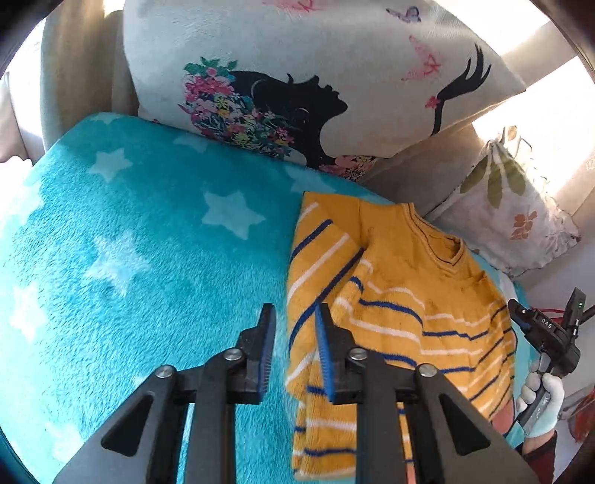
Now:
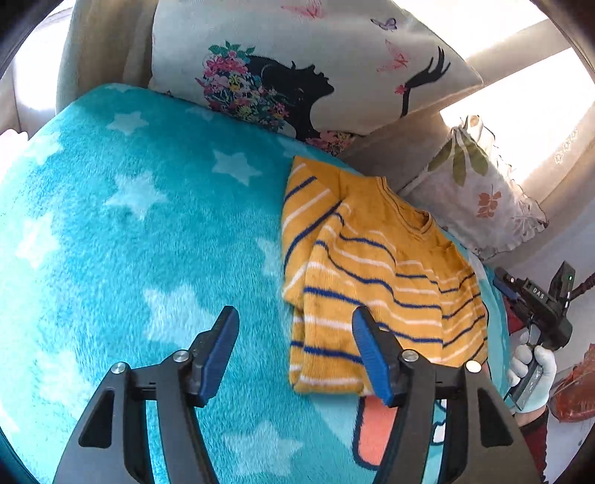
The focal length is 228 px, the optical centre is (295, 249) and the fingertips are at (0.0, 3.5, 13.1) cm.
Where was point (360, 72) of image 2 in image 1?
[380, 82]
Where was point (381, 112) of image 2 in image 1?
[409, 131]
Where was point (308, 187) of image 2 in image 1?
[320, 236]
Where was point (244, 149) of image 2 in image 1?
[243, 186]
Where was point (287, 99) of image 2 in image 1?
[289, 122]
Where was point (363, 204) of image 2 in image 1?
[388, 244]
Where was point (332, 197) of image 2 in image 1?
[351, 243]
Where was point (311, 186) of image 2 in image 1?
[325, 233]
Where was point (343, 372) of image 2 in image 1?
[347, 463]
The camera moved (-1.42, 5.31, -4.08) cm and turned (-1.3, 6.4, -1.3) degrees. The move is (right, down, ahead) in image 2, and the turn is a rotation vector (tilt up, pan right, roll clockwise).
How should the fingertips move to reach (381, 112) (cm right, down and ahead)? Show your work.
In image 1: (409, 131)
Lens distortion: too large to triangulate
Depth ≈ 23.3 cm
Right of the camera ≈ 10.8 cm
Down from the camera ≈ -17.1 cm
From the fingertips = (right, down, depth) - fingertips = (10.8, -17.1, 23.3) - (0.0, 3.5, 13.1) = (10.8, -20.6, 10.2) cm
Would closing now pinch that exact spot? no
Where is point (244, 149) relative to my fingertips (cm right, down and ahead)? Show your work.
In image 1: (243, 186)
Lens distortion: too large to triangulate
Depth ≈ 25.6 cm
Right of the camera ≈ -6.2 cm
Down from the camera ≈ -12.3 cm
From the fingertips = (right, down, depth) - fingertips = (-6.2, -12.3, 25.6) - (0.0, 3.5, 13.1) = (-6.2, -15.8, 12.5) cm
Would closing now pinch that exact spot? no
